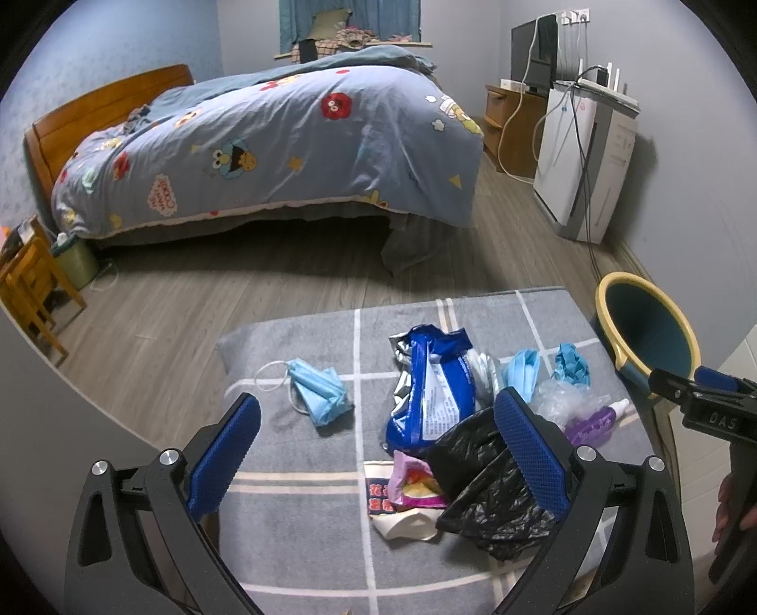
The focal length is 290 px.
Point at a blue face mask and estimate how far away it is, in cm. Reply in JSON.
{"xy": [321, 391], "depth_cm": 29.4}
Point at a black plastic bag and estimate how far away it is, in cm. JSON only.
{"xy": [492, 509], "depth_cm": 17.4}
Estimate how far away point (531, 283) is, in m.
0.782
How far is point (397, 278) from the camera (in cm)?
80.1
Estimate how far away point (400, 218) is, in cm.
70.1
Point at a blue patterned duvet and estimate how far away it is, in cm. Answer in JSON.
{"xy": [356, 127], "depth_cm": 57.8}
